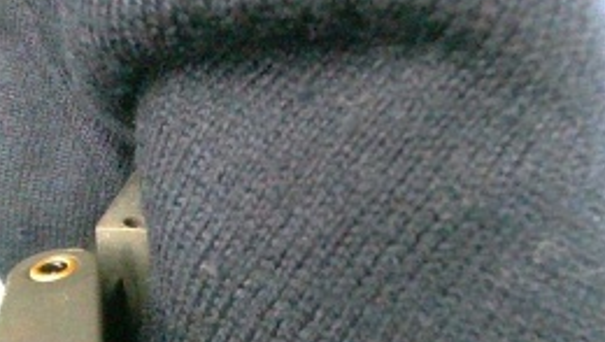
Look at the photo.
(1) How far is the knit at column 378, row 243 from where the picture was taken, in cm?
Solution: The camera is 6 centimetres from the knit at column 378, row 243.
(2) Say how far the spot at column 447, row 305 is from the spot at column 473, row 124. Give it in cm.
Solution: roughly 2 centimetres
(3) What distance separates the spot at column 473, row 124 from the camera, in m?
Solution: Estimated at 0.06 metres.
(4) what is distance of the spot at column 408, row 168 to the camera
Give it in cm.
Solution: The camera is 6 centimetres from the spot at column 408, row 168.
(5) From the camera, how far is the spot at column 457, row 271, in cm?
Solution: Somewhere near 6 centimetres.
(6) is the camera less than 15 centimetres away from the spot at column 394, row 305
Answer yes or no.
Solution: Yes
